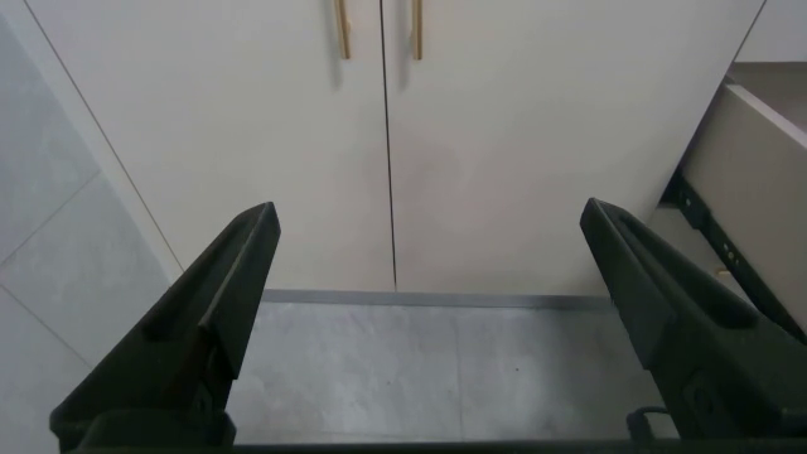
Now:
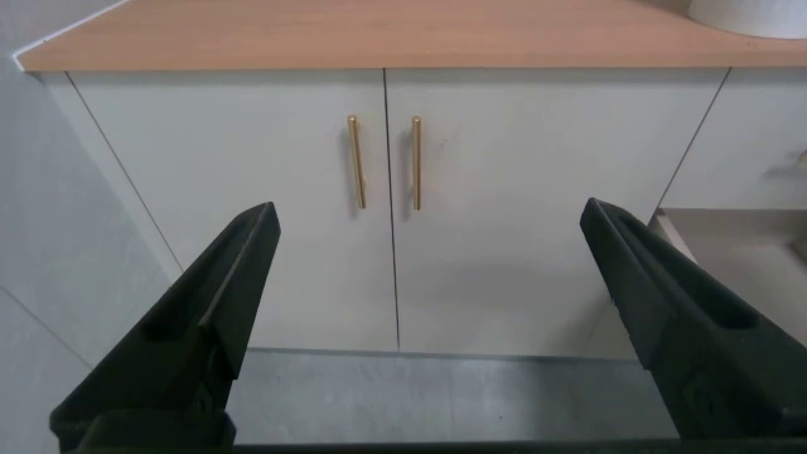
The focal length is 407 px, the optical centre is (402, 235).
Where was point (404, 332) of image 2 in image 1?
[401, 263]
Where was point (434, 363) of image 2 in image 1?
[437, 312]
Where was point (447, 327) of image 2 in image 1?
[453, 255]
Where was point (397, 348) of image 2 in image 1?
[394, 288]
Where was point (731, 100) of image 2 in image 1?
out of view
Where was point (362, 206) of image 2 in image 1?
[346, 55]
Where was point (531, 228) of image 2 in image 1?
[562, 101]
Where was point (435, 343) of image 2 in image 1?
[439, 279]
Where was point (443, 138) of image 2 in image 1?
out of view
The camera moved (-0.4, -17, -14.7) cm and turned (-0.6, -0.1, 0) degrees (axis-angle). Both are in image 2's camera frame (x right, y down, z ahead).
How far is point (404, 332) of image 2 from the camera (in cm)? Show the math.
Match in image 1: (401, 263)
Lens distortion: small
Corrected for the turn = (401, 263) rotated by (0.6, 0.1, 0) degrees = (402, 259)
Parallax in y = 259 - 332 = -73 px
Pixels from centre = 259 - 235 = 24 px
Depth = (focal length · move down - pixels from centre · move ahead) / parallax = (407 · (-17) - 24 · (-14.7)) / (-73) = (-6919 - (-352.8)) / (-73) = -6566.2 / (-73) = 89.9 cm
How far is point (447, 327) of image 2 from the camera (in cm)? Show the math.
Match in image 1: (453, 255)
Lens distortion: small
Corrected for the turn = (453, 255) rotated by (0.6, 0.1, 0) degrees = (454, 251)
Parallax in y = 251 - 327 = -76 px
Pixels from centre = 251 - 235 = 16 px
Depth = (focal length · move down - pixels from centre · move ahead) / parallax = (407 · (-17) - 16 · (-14.7)) / (-76) = (-6919 - (-235.2)) / (-76) = -6683.8 / (-76) = 87.9 cm
